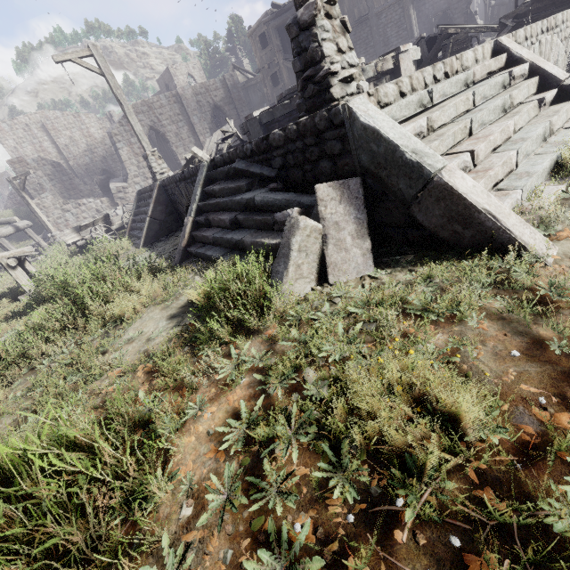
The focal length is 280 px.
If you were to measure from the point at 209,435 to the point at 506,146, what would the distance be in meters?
4.50

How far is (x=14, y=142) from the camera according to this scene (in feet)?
111

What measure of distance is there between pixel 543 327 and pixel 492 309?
1.01 ft

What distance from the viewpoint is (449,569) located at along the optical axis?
1082 millimetres

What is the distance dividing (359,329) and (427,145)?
208 cm

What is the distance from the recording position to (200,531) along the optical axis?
4.85 feet

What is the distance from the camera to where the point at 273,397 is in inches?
82.2

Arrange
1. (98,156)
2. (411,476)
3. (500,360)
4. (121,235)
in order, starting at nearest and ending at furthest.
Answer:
(411,476)
(500,360)
(121,235)
(98,156)

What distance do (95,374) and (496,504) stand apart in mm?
3749

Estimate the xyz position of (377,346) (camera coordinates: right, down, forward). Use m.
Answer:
(0.65, 0.44, 2.02)

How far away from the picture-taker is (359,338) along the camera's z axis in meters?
2.08

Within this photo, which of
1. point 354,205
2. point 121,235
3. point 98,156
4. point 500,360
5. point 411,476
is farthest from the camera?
point 98,156

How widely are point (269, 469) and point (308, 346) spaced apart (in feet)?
3.22

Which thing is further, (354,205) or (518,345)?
(354,205)

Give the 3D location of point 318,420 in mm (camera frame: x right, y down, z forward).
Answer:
(211, 859, 1803)

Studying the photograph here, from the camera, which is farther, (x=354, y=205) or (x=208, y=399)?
(x=354, y=205)

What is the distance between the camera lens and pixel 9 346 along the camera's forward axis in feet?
13.6

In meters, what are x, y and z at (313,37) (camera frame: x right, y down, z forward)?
(0.35, -3.08, 3.55)

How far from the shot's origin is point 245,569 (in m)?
1.30

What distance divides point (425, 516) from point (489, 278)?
1.77m

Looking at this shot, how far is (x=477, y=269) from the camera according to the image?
2.45 meters

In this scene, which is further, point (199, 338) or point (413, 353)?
point (199, 338)

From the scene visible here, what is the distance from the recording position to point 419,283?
2.62 meters
